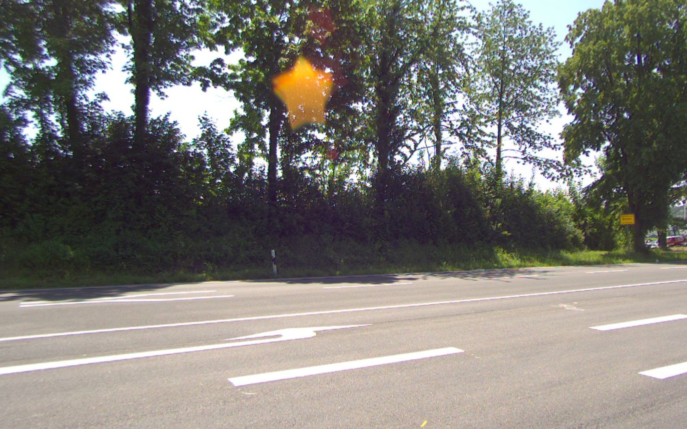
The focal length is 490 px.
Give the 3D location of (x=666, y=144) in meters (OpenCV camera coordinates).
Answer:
(20.03, -4.19, 30.89)

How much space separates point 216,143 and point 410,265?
9998 mm

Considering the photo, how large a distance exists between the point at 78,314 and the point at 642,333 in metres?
8.73

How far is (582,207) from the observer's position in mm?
40888

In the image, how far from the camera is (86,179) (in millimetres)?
18223

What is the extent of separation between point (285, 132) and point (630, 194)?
81.8 feet

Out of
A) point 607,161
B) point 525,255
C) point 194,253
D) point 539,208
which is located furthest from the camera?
point 607,161

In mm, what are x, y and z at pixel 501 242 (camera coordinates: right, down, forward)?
(9496, 1647, 29674)

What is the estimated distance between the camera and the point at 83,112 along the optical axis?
19.0 metres

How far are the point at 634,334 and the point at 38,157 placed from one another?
1916cm

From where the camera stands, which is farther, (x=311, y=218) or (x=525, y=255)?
(x=525, y=255)

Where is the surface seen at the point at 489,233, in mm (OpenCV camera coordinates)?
(8649, 1129, 29269)

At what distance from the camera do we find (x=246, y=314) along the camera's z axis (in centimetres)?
818

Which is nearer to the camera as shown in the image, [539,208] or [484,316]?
[484,316]

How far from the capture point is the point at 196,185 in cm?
1953

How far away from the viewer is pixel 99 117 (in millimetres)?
19464

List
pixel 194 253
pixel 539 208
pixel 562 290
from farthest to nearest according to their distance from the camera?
pixel 539 208
pixel 194 253
pixel 562 290

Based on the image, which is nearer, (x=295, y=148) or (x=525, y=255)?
(x=295, y=148)

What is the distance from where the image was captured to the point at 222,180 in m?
21.5

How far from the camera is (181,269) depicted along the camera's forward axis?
1531 centimetres

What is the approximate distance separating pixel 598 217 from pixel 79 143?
122ft

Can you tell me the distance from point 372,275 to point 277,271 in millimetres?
3452

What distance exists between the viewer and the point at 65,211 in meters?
17.0
